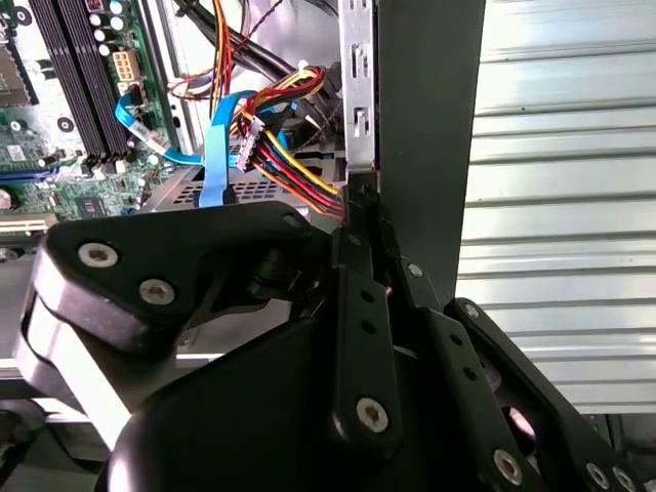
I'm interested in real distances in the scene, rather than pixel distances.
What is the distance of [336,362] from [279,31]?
280 mm

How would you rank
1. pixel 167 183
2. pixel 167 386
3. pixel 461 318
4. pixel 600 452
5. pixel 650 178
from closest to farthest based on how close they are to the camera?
pixel 167 386 < pixel 600 452 < pixel 461 318 < pixel 167 183 < pixel 650 178

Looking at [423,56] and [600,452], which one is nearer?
[600,452]

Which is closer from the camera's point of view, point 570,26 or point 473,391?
point 473,391

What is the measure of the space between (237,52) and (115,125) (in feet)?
0.42

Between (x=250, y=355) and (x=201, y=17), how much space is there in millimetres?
235

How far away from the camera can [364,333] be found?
0.08 m

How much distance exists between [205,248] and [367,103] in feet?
0.32

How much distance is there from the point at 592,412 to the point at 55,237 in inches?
24.31

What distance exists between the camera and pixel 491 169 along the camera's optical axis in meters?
0.35

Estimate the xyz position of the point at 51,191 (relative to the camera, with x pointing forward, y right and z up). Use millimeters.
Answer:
(347, -238, 46)

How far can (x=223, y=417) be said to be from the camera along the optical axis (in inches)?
2.40

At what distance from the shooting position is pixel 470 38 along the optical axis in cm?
13.8

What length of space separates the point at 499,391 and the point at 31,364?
0.353ft

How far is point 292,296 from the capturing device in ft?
0.38

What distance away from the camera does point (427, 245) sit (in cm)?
18.2

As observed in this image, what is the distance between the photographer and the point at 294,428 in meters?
0.07

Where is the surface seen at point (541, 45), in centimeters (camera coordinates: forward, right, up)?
(29.3, 15.7, 14.5)

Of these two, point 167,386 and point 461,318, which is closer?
point 167,386

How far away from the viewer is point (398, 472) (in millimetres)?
66

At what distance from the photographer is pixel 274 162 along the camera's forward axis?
6.19 inches

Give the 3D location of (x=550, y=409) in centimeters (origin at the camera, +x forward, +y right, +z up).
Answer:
(9.1, 5.1, -3.8)

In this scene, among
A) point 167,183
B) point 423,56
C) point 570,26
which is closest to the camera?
point 423,56
